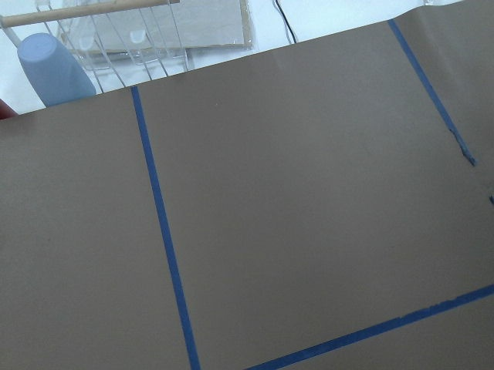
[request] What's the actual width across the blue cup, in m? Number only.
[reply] 0.067
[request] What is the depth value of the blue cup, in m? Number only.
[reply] 0.484
